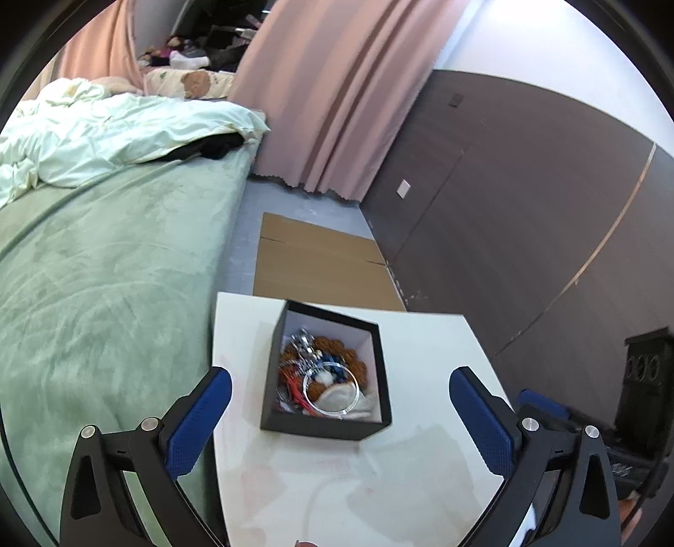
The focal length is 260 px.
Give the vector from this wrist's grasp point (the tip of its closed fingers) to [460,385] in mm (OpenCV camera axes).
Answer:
(50, 4, -36)

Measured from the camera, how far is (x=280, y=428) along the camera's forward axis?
0.196m

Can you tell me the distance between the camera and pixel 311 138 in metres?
1.294

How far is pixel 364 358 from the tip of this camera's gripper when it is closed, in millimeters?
148

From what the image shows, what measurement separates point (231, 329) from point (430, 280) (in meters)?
0.945

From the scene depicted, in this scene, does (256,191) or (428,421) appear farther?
(256,191)

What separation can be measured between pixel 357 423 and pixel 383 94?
1611 mm

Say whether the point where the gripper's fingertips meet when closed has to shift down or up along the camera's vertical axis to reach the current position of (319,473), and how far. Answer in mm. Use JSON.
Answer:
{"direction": "down", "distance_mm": 128}

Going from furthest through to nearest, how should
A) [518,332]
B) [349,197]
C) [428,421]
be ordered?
[349,197] → [518,332] → [428,421]

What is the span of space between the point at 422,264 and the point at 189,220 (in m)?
0.978

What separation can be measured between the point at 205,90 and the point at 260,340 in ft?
5.259

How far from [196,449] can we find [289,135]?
1.576 m

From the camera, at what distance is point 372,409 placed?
0.730ft

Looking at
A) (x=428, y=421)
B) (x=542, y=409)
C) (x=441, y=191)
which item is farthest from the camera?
(x=441, y=191)

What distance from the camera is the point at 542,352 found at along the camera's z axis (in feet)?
1.818

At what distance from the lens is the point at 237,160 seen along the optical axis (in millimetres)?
586

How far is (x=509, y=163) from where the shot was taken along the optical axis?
71.2 centimetres

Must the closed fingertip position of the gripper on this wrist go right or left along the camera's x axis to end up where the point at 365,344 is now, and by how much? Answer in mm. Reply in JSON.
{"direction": "right", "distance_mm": 29}

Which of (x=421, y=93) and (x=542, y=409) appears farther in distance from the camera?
(x=421, y=93)

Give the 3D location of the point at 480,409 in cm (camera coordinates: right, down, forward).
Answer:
(5.1, 4.2, 7.7)

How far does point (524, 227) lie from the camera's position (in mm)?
661

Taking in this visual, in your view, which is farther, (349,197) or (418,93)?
(349,197)

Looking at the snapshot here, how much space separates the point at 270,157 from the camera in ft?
4.493

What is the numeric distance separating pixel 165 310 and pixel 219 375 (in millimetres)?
200

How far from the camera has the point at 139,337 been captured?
0.200m

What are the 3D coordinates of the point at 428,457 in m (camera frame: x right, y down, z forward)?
(0.102, 0.189, 0.242)

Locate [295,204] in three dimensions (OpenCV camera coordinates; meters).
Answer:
(-0.258, -0.521, 1.459)
